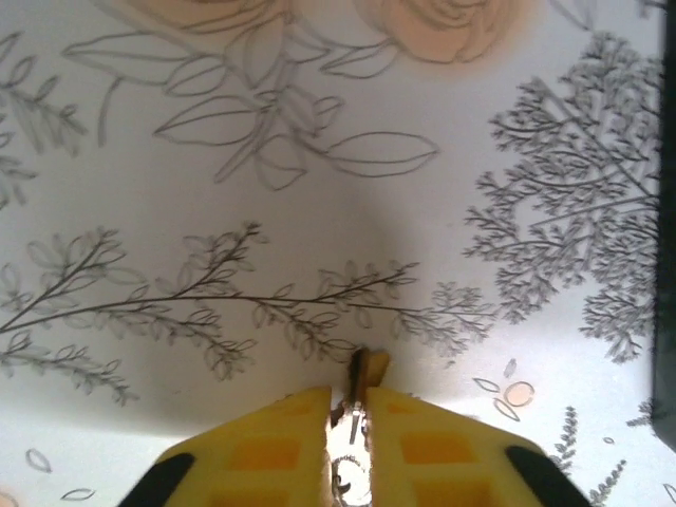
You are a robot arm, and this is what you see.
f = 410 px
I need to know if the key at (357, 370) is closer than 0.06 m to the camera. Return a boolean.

False

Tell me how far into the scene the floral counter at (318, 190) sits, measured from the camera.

Approximately 0.078 m.

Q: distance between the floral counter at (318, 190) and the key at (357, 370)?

Around 0.041 m.

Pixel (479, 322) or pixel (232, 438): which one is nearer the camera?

Pixel (232, 438), I think.

